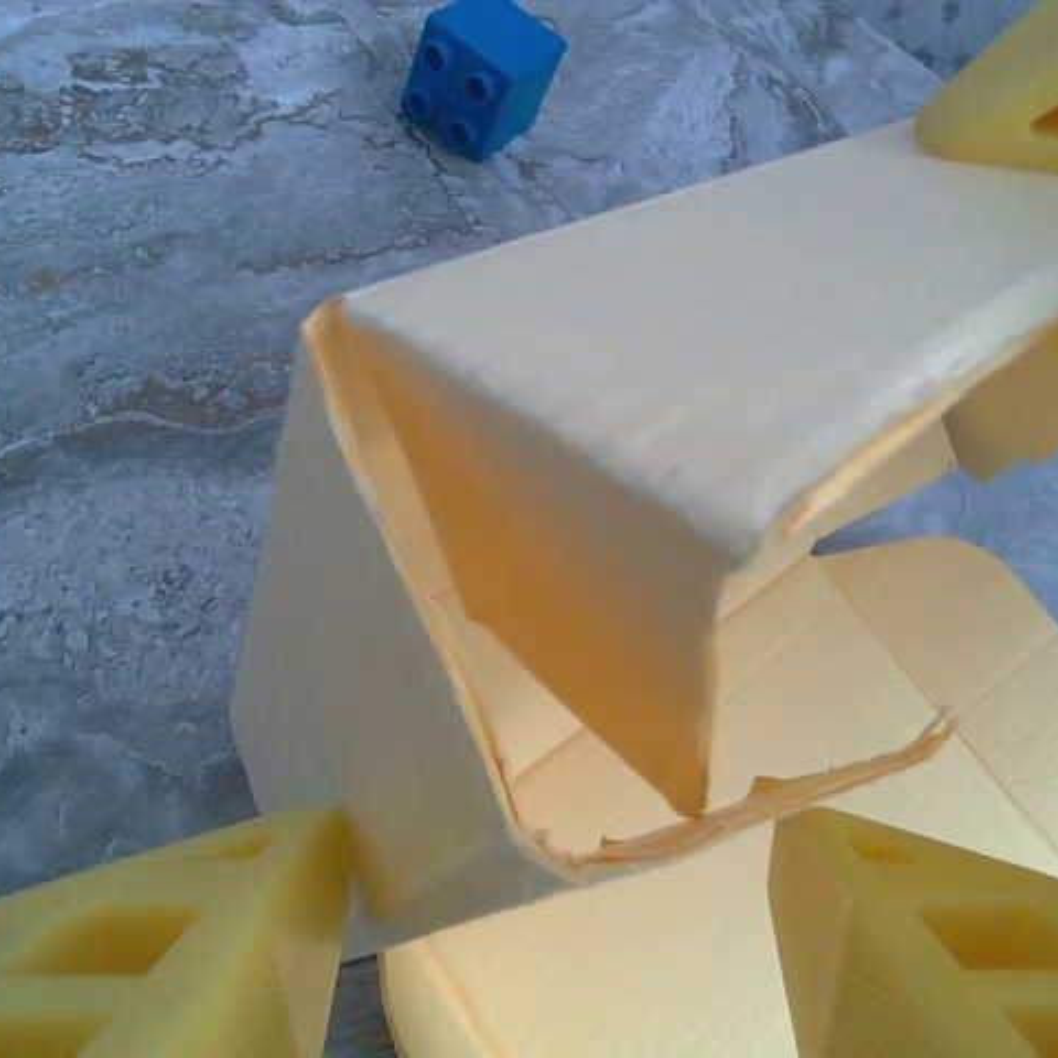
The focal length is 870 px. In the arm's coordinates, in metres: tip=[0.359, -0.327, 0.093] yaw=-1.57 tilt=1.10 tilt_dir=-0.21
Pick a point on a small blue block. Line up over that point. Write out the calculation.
Small blue block: at (483, 65)
Spot straight below the gripper: (407, 956)
Offset right in the image ≈ -0.008 m (measured parallel to the ground, though from here the point appears right of the landing spot)
Offset up in the image ≈ 0.233 m
Image right, in the arm's axes = (cos(yaw), sin(yaw)) = (cos(-1.57), sin(-1.57)) = (0.001, -1.000)
Image up, in the arm's axes = (-sin(yaw), cos(yaw)) = (1.000, 0.001)
Move = offset right * image right + offset up * image up = -0.008 * (0.001, -1.000) + 0.233 * (1.000, 0.001) = (0.233, 0.008) m
Target = tip + move = (0.359, -0.327) + (0.233, 0.008) = (0.592, -0.319) m
Distance to move = sqrt(0.233^2 + 0.008^2) = 0.233 m
Already lined up (within 0.02 m)? 0.233 >= 0.02, so no
